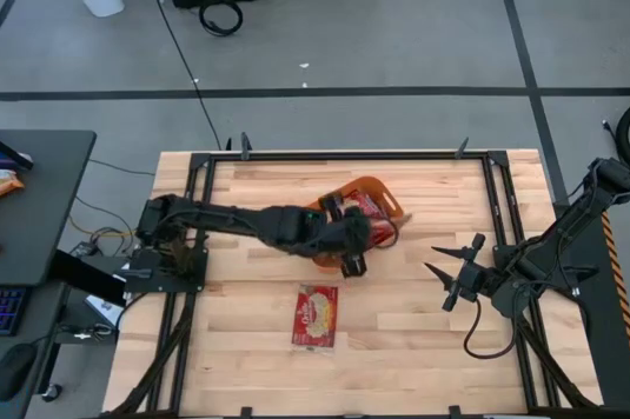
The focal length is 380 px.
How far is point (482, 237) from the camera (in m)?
0.784
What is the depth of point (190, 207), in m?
0.640
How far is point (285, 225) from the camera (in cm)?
63.8
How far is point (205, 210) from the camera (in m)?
0.642
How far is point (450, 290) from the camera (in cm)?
82.2
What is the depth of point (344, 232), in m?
0.635
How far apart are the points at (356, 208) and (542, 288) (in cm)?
40.0
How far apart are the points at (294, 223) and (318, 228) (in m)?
0.045
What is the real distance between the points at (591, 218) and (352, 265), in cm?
47.0
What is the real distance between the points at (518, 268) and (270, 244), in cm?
50.1
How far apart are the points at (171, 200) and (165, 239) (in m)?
0.071
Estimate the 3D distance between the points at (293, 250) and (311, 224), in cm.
5.6
